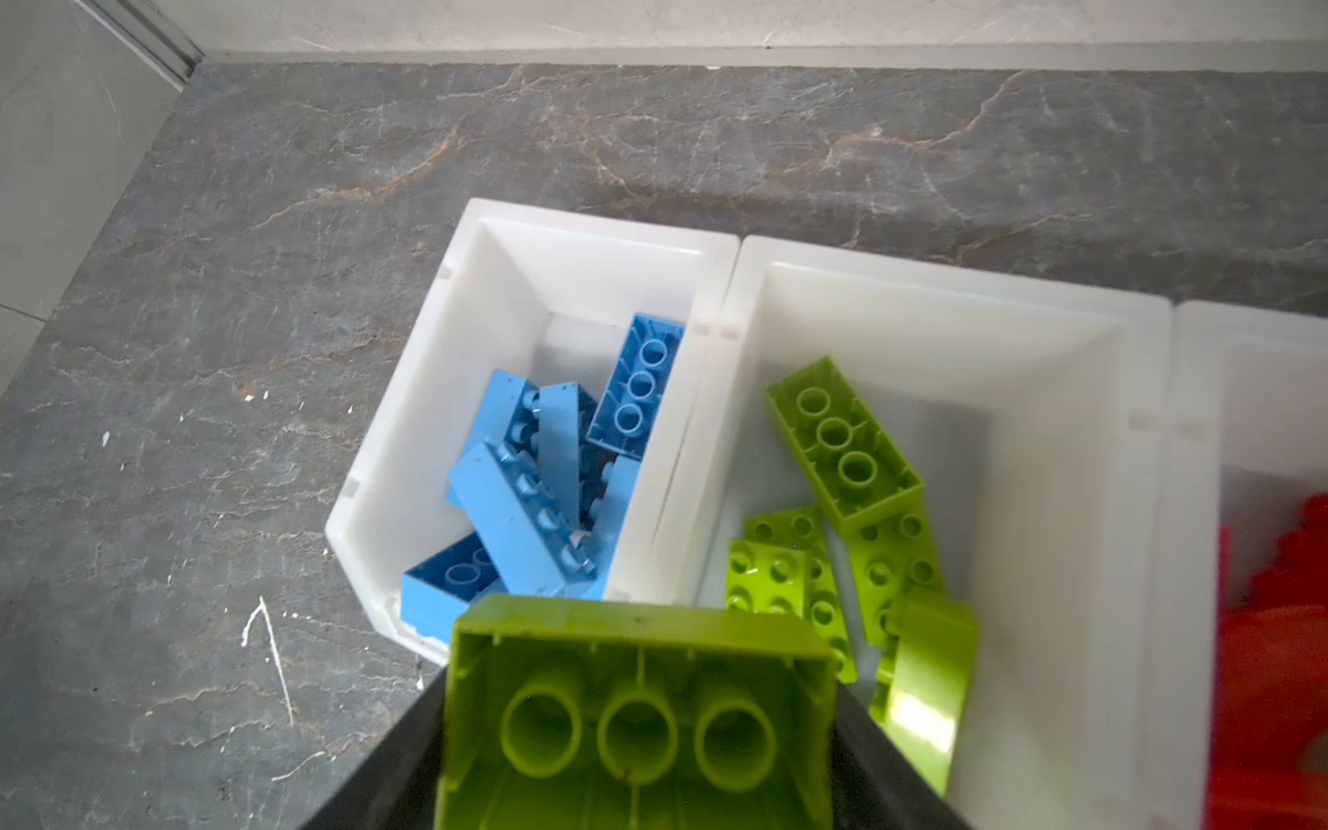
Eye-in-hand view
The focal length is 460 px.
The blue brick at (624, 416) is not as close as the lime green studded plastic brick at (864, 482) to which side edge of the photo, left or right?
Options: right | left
right
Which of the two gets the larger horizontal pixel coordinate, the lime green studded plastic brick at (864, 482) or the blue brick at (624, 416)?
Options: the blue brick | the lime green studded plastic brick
the lime green studded plastic brick
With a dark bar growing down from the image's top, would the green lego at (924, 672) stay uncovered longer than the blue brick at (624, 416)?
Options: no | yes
yes
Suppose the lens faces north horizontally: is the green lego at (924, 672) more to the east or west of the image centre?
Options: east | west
east
